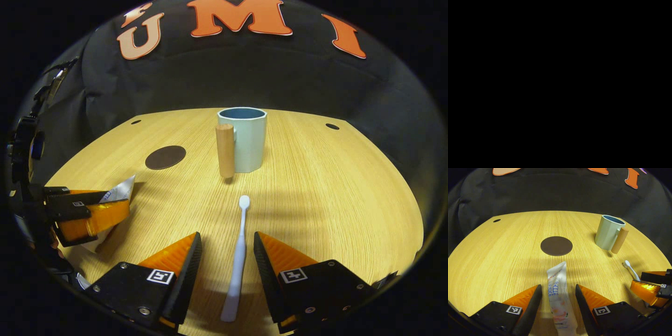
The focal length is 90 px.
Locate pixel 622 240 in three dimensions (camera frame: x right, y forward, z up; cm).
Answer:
(15.6, 17.6, 3.2)

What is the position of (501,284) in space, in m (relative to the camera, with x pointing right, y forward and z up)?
(-0.127, 0.148, -0.082)

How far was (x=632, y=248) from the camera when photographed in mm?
280

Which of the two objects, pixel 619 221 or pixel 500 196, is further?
pixel 500 196

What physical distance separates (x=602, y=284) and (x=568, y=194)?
0.626 meters

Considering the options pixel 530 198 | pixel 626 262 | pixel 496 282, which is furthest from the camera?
pixel 530 198

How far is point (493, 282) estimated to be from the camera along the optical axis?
5.79 inches

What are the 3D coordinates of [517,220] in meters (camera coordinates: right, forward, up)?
(-0.242, 0.427, 0.200)

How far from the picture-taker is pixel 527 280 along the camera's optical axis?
0.547 feet

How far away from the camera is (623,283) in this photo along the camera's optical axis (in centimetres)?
16.1

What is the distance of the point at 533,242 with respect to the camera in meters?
0.271

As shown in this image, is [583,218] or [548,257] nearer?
[548,257]

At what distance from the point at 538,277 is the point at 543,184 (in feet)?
1.976

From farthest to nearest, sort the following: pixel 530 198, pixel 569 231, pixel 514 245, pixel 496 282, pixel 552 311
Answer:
pixel 530 198
pixel 569 231
pixel 514 245
pixel 496 282
pixel 552 311

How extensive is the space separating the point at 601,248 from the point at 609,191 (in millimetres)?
601

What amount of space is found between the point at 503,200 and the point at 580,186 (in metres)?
0.566

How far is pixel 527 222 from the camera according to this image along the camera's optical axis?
407 mm

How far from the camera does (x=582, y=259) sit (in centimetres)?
22.4

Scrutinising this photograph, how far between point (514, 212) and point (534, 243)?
514mm

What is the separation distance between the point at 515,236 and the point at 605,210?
0.707 m

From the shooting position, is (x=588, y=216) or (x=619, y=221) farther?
(x=588, y=216)

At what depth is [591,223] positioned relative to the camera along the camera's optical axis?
17.17 inches

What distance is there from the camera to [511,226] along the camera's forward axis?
364 mm
